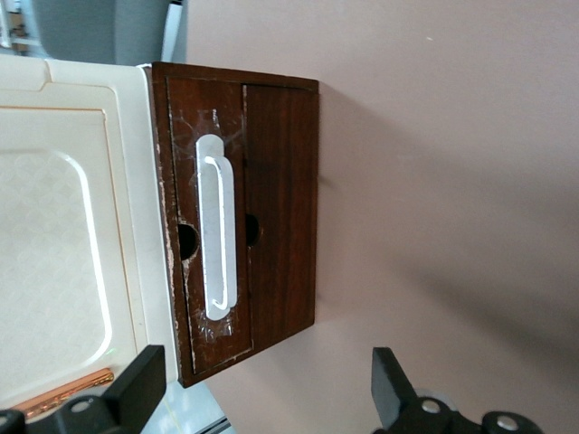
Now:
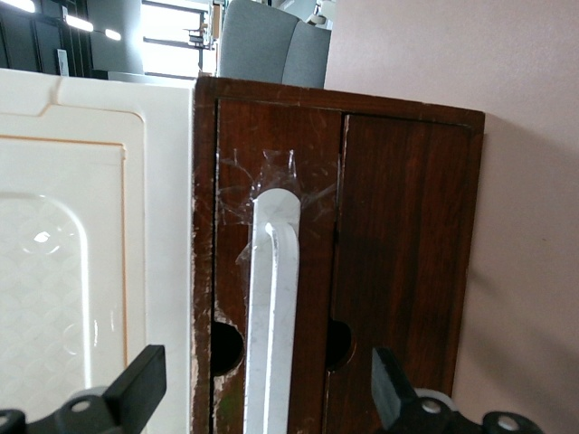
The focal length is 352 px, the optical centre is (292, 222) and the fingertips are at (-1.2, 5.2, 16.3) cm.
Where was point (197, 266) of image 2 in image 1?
[165, 188]
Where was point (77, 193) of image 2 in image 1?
[74, 146]
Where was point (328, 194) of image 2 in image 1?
[238, 136]
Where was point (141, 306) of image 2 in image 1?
[129, 220]
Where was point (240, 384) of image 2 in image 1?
[199, 262]
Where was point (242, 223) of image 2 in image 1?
[190, 158]
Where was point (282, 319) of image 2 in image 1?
[228, 210]
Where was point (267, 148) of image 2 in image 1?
[199, 108]
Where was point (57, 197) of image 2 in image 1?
[59, 150]
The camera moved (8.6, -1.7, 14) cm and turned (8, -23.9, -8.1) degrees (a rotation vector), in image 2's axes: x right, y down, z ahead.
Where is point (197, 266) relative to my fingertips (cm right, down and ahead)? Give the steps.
Match in image 1: (165, 188)
Lens distortion: small
Without the rotation = (165, 188) rotated by (-8, 23.9, 8.1) degrees = (319, 232)
Parallax in x = 319 - 197 = 122 px
Pixels from centre = 319 - 292 = 27 px
Depth = (focal length × move right - pixels from centre × move ahead) / parallax = (352 × 8.6 - 27 × 14) / 122 = (3027.2 - 378) / 122 = 2649.2 / 122 = 21.7 cm
Right of the camera = (x - centre x) × depth / focal length = (197 - 292) × 21.7 / 352 = -5.9 cm
Down from the camera = (y - centre y) × depth / focal length = (266 - 222) × 21.7 / 352 = 2.7 cm
From the fingertips = (right, down, depth) - fingertips = (-5.9, 2.7, 21.7) - (-1.2, 5.2, 16.3) = (-4.7, -2.5, 5.4) cm
Between the fingers? no
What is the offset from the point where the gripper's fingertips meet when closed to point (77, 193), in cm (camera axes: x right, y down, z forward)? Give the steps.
Match in image 1: (74, 146)
Lens distortion: small
Without the rotation = (74, 146) rotated by (-8, 23.9, 8.1) degrees = (253, 188)
Parallax in x = 253 - 77 = 176 px
Pixels from centre = 253 - 292 = -39 px
Depth = (focal length × move right - pixels from centre × move ahead) / parallax = (352 × 8.6 - (-39) × 14) / 176 = (3027.2 - (-546)) / 176 = 3573.2 / 176 = 20.3 cm
Right of the camera = (x - centre x) × depth / focal length = (77 - 292) × 20.3 / 352 = -12.4 cm
Down from the camera = (y - centre y) × depth / focal length = (193 - 222) × 20.3 / 352 = -1.7 cm
From the fingertips = (right, down, depth) - fingertips = (-12.4, -1.7, 20.3) - (-1.2, 5.2, 16.3) = (-11.2, -6.9, 4.0) cm
Between the fingers? no
